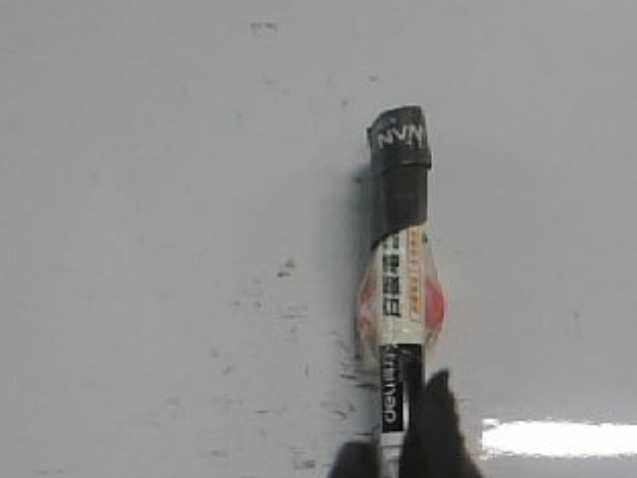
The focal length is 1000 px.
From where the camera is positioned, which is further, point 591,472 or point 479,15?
point 479,15

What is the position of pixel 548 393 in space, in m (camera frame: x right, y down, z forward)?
(0.078, 0.053, 0.333)

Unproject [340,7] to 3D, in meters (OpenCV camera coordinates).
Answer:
(0.009, -0.086, 0.376)

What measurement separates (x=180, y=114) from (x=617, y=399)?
185 millimetres

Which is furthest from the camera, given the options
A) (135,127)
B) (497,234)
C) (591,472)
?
(135,127)

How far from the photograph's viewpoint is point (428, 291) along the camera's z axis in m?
0.326

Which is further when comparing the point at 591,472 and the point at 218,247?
the point at 218,247

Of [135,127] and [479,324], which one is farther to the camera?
[135,127]

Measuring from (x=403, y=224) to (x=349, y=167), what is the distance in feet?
0.144

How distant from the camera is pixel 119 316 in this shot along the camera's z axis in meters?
0.354

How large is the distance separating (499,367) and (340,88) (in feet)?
0.383

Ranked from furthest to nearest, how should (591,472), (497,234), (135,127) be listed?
(135,127)
(497,234)
(591,472)

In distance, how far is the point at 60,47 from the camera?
0.381 metres

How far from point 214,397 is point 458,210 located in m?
0.107

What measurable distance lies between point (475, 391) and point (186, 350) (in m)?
0.100

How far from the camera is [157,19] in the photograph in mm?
381

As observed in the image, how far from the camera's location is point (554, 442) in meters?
0.328

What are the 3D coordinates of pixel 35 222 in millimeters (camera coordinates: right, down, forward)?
(-99, -5, 365)

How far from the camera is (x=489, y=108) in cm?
36.1

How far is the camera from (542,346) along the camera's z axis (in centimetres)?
33.7

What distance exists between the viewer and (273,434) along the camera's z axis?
338 millimetres

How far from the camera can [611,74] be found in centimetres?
35.9

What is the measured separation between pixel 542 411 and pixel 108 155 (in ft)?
0.586
